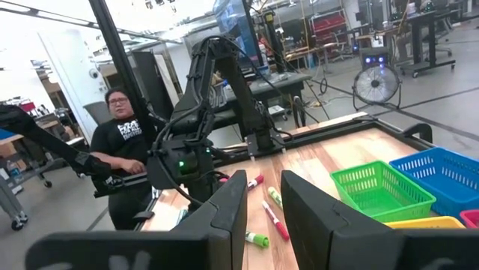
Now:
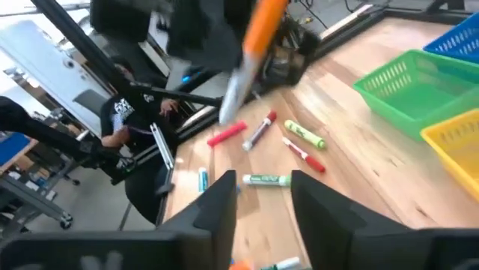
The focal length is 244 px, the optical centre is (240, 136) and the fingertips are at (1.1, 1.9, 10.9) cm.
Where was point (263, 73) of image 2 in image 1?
[264, 140]
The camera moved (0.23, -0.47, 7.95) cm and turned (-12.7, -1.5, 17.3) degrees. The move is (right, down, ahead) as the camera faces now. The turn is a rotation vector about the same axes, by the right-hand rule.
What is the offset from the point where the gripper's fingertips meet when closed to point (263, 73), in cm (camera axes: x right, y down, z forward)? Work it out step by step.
Same point in image 1: (264, 140)
Lens distortion: small
Corrected for the turn = (264, 140) rotated by (12.7, 1.5, -17.3) degrees = (263, 77)
Shift in y = 77 - 73 = 4 px, too small to triangulate
Depth ≈ 23.5 cm
Right of the camera = (x - centre x) · depth / focal length = (263 - 240) · 23.5 / 244 = 2.2 cm
Down from the camera = (y - centre y) · depth / focal length = (73 - 136) · 23.5 / 244 = -6.1 cm
From the fingertips = (right, down, depth) - fingertips = (2.2, -6.1, 23.5) - (1.1, 1.9, 10.9) = (1.1, -8.0, 12.6) cm
Is that point where the fingertips would close? no
